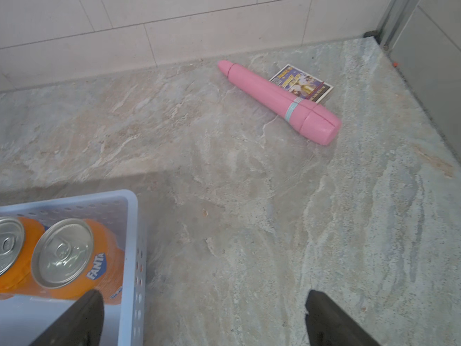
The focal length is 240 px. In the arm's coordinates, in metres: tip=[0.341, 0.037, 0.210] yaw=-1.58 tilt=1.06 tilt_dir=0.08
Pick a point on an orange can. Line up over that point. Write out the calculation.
Orange can: pixel (77, 256)
Going straight down, the gripper lands at: (231, 325)
Error right in the picture ≈ -0.122 m
Error up in the picture ≈ 0.042 m
Picture right, in the arm's axes = (cos(yaw), sin(yaw)) = (cos(-1.58), sin(-1.58)) = (-0.009, -1.000)
Picture up, in the arm's axes = (-sin(yaw), cos(yaw)) = (1.000, -0.009)
Move = error right * picture right + error up * picture up = -0.122 * (-0.009, -1.000) + 0.042 * (1.000, -0.009) = (0.043, 0.122) m
Target = tip + move = (0.341, 0.037) + (0.043, 0.122) = (0.384, 0.159) m
Distance to move = sqrt(0.043^2 + 0.122^2) = 0.129 m
Lined up before the move (within 0.02 m)? 0.129 >= 0.02, so no
